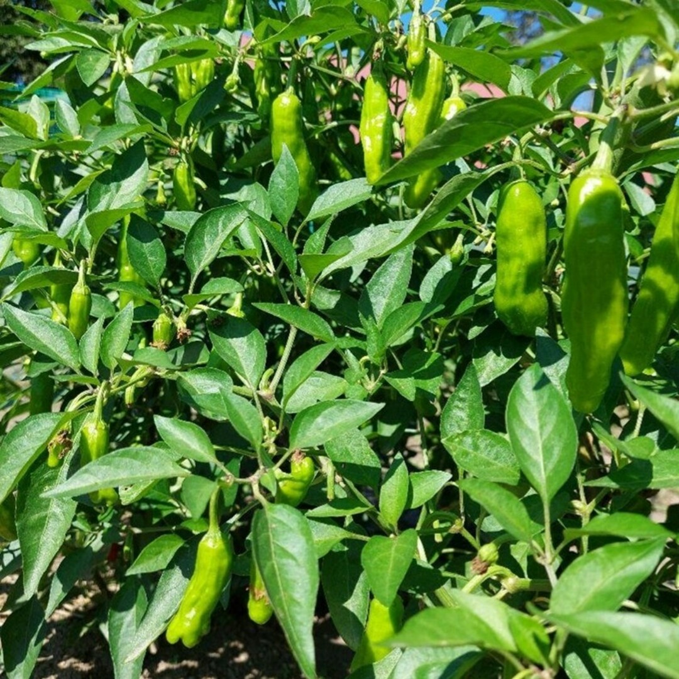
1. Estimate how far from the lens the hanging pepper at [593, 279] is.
18.9 inches
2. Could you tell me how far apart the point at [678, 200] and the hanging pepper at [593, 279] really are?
2.1 inches
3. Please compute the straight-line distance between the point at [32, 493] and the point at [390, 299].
8.6 inches
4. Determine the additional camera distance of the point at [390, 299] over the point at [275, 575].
6.3 inches
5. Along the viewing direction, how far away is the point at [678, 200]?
19.3 inches
